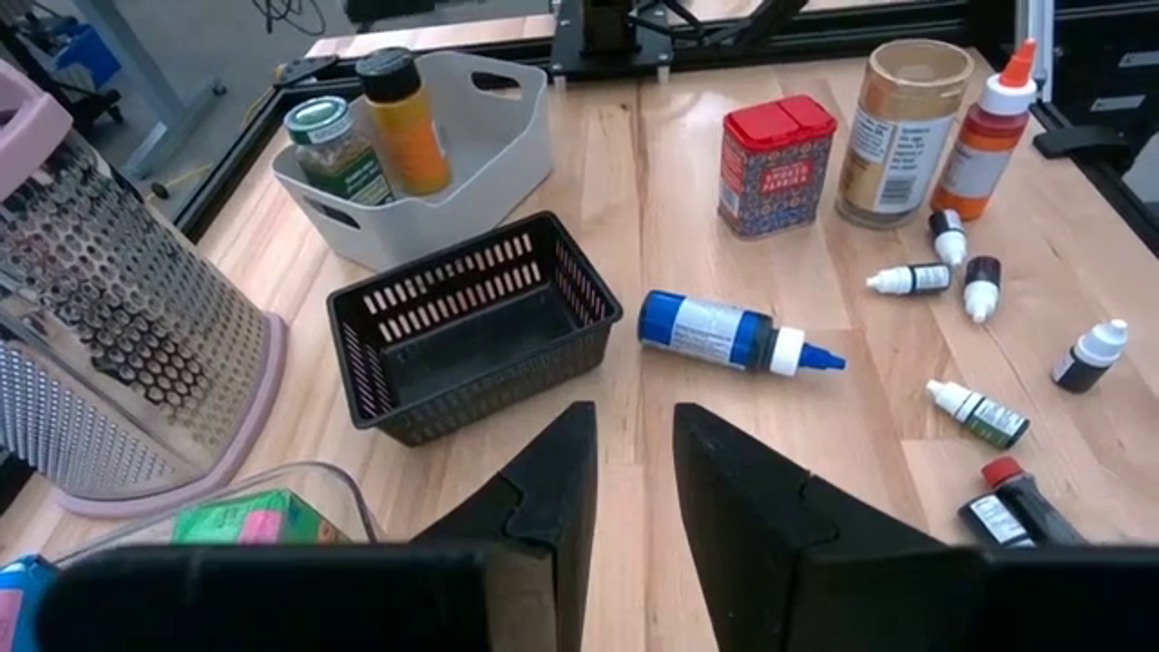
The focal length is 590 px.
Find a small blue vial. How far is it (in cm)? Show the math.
Location: (710, 332)
Endpoints: (639, 313), (845, 365)
Size in pixels = sqrt((845 - 639)**2 + (365 - 313)**2) = 212 px
Actual size ~ 12.1 cm
Distance = focal length * actual size / size in pixels = 590 * 12.1 / 212 = 33.7 cm
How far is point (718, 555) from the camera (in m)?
0.082
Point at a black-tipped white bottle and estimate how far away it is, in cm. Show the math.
Location: (1096, 350)
Endpoints: (1063, 389), (1122, 321)
Size in pixels = sqrt((1122 - 1063)**2 + (389 - 321)**2) = 90 px
Actual size ~ 4.8 cm
Distance = focal length * actual size / size in pixels = 590 * 4.8 / 90 = 31.5 cm
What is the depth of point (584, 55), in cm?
60.9
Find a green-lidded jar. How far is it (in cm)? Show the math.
Location: (335, 153)
Endpoints: (303, 171), (369, 141)
Size in pixels = sqrt((369 - 303)**2 + (171 - 141)**2) = 72 px
Actual size ~ 5.2 cm
Distance = focal length * actual size / size in pixels = 590 * 5.2 / 72 = 42.6 cm
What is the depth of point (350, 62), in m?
0.676
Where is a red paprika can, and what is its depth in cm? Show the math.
Location: (779, 133)
Endpoints: (773, 232), (781, 100)
Size in pixels = sqrt((781 - 773)**2 + (232 - 100)**2) = 132 px
Actual size ~ 9.1 cm
Distance = focal length * actual size / size in pixels = 590 * 9.1 / 132 = 40.7 cm
